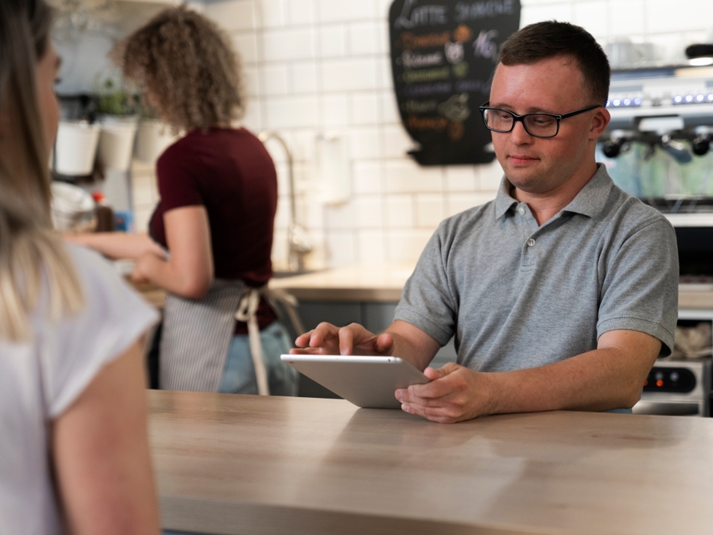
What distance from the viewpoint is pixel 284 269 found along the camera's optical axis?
3659 mm

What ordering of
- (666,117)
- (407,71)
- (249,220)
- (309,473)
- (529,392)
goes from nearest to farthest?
(309,473) → (529,392) → (249,220) → (666,117) → (407,71)

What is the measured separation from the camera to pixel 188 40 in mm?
2204

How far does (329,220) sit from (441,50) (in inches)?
33.4

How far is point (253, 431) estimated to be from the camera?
1313mm

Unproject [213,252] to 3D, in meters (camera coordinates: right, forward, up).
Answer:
(-0.37, 2.23, 0.04)

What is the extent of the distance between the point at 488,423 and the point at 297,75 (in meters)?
2.61

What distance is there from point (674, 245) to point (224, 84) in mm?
1234

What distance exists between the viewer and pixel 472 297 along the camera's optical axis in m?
1.65

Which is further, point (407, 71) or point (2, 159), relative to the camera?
point (407, 71)

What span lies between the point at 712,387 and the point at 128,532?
2188 mm

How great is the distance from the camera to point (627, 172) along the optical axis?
2810mm

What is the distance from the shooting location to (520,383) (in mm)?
1340

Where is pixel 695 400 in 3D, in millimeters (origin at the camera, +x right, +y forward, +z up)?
(983, 2488, -386)

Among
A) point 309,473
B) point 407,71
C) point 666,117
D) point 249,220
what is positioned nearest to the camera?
point 309,473

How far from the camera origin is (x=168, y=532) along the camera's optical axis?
110 centimetres

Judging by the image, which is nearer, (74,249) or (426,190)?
(74,249)

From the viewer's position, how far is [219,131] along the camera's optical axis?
223cm

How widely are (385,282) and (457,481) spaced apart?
6.35 ft

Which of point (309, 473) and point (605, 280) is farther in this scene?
point (605, 280)

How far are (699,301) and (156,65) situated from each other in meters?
1.67

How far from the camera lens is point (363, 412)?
1395 millimetres

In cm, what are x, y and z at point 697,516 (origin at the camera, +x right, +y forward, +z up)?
(36, 91, -26)
